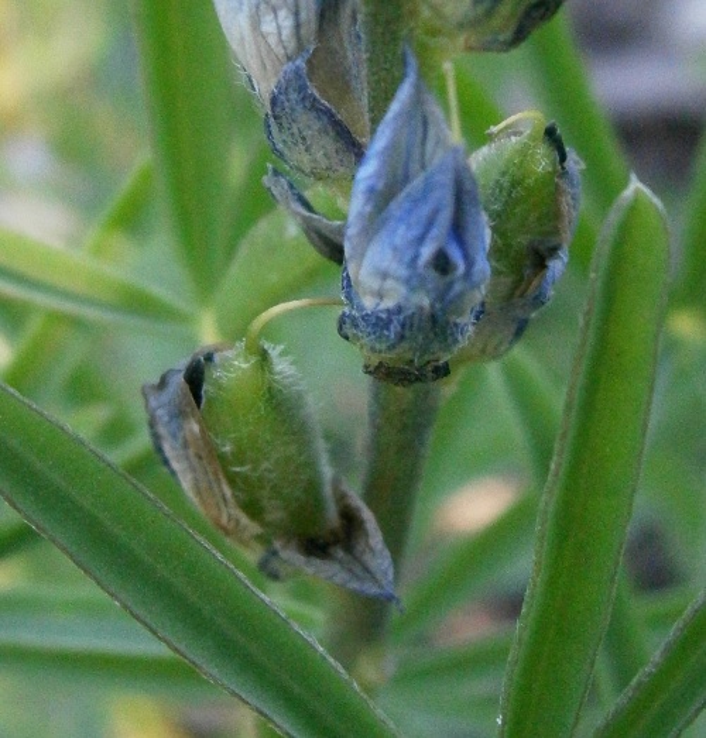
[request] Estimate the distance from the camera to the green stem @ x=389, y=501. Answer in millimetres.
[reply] 75 mm.
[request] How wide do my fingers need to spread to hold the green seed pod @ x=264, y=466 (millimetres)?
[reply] Somewhere near 6 mm.
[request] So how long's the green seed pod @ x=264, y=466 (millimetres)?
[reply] That's around 12 mm.
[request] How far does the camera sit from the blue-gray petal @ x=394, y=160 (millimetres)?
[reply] Estimated at 61 mm.
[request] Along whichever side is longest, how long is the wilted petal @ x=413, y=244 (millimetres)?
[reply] I'd put the wilted petal @ x=413, y=244 at 11 mm.
